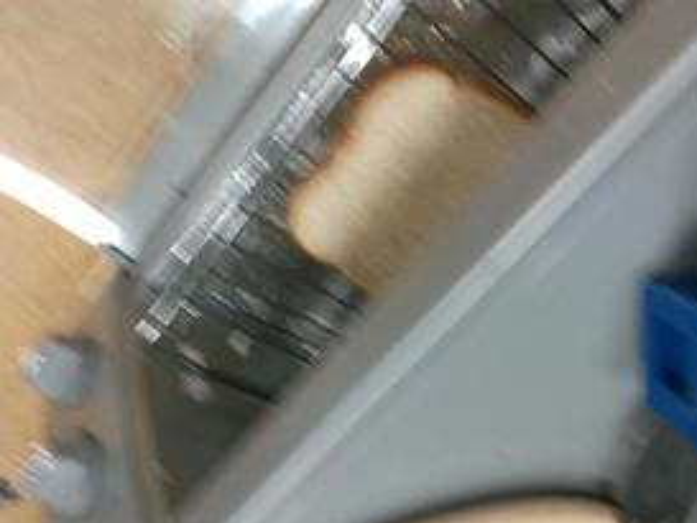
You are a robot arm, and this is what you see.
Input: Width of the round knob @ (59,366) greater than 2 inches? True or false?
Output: False.
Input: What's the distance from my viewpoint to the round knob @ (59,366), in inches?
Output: About 15.2 inches.
